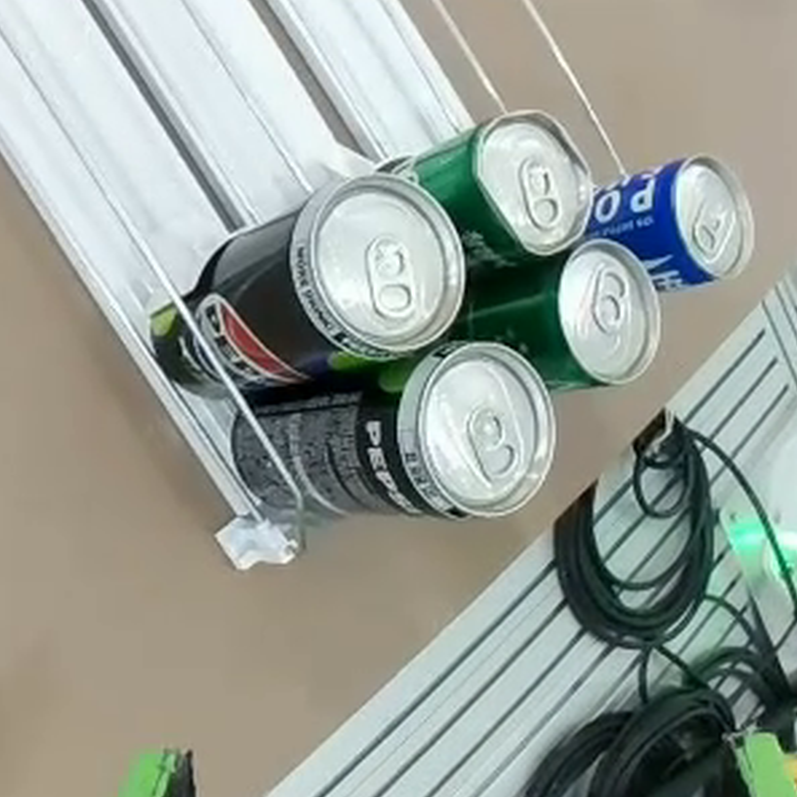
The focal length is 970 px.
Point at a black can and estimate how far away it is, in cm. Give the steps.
Position in the image: (350, 280)
Opposite edges: (282, 217), (330, 373)
Size in pixels = √((330 - 282)² + (373 - 217)²) = 163 px
Real size ≈ 5.0 cm
Distance from the camera = focal length · real size / size in pixels = 970 · 5.0 / 163 = 29.8 cm
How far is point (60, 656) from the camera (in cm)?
37.4
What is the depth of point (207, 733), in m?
0.41
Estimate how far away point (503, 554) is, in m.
0.48
